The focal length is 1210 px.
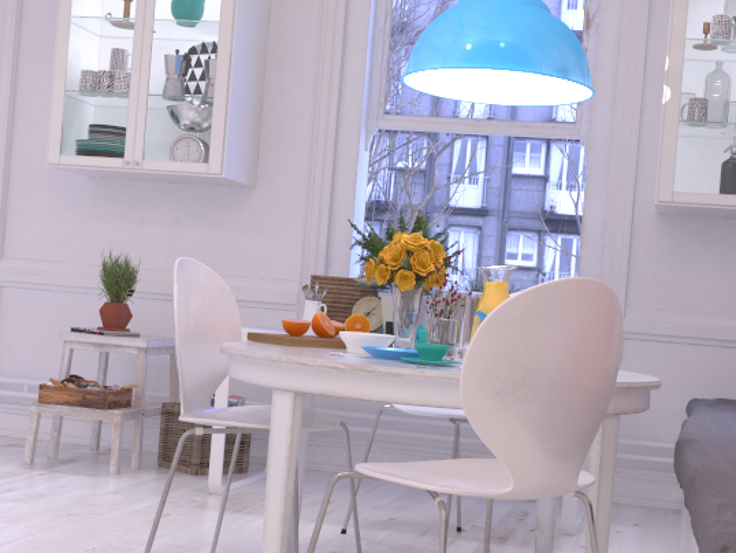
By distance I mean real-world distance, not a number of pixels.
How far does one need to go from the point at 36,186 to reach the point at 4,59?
62cm

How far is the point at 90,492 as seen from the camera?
14.5ft

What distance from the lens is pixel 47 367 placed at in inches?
228

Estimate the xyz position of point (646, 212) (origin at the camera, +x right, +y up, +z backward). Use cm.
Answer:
(119, 27, -511)

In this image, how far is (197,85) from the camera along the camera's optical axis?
17.1 feet

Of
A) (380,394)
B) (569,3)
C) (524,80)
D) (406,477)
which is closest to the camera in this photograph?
(406,477)

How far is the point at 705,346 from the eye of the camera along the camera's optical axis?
5.02m

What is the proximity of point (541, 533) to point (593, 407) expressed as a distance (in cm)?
134

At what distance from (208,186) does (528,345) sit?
3647 mm

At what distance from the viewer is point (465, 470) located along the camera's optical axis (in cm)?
249

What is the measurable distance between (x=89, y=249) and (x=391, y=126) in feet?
5.01

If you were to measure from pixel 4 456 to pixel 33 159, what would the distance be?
1486mm

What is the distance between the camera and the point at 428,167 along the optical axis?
28.8 feet

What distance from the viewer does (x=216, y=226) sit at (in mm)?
5599

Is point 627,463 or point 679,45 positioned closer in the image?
point 679,45

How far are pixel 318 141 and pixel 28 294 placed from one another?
1.58 metres

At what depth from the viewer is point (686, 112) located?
4.70 metres

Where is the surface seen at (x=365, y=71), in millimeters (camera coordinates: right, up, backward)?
(-6, 918, -5494)

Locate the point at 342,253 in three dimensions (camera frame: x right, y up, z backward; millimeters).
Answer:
(-111, 100, -5478)

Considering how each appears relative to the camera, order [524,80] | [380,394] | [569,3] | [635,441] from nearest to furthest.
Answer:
[380,394]
[524,80]
[635,441]
[569,3]

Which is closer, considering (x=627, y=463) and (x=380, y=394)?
(x=380, y=394)

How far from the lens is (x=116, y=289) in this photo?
5.23 metres

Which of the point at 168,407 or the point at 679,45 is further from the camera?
the point at 168,407
